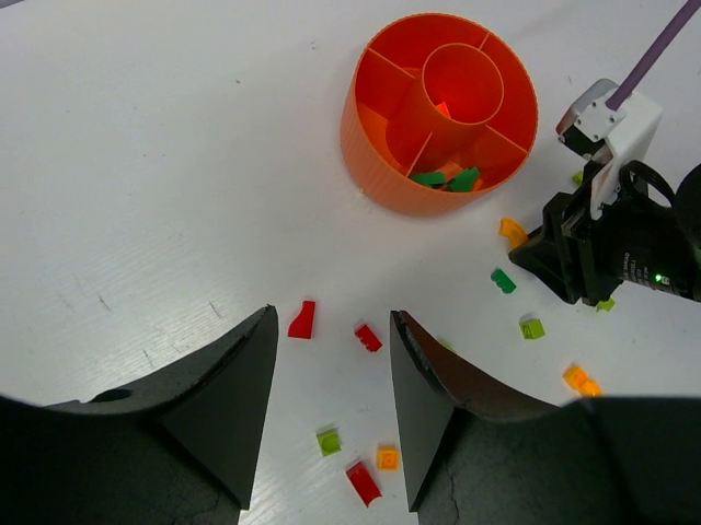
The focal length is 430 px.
Input: How far is the spot at <219, 188> from where the picture was taken? Use a full sentence.
Output: The spot at <219, 188> appears at a camera distance of 37.5 cm.
Input: Nearer to camera: the spot at <81, 37>, or the spot at <661, 84>? Use a full sentence.
Output: In the depth comparison of the spot at <81, 37> and the spot at <661, 84>, the closer one is the spot at <81, 37>.
Input: Let me know the depth of the spot at <318, 388>. Use a full sentence.
Output: From the viewpoint of this photo, the spot at <318, 388> is 36.5 cm away.
Input: Based on this photo, what's the distance between the spot at <618, 343> and the spot at <81, 37>? Reply in plain English.
Output: Straight-line distance, the spot at <618, 343> to the spot at <81, 37>: 57.9 cm.
Input: In terms of distance to the camera, which is greater: the spot at <174, 253> or the spot at <618, 343>? Use a full sentence.
Output: Comparing how far the spot at <174, 253> and the spot at <618, 343> are from the camera, the farther is the spot at <618, 343>.
Input: What's the length of the vector from the spot at <207, 170> to the spot at <219, 188>? Use a full sentence.
Output: The estimated distance from the spot at <219, 188> to the spot at <207, 170> is 2.0 cm.
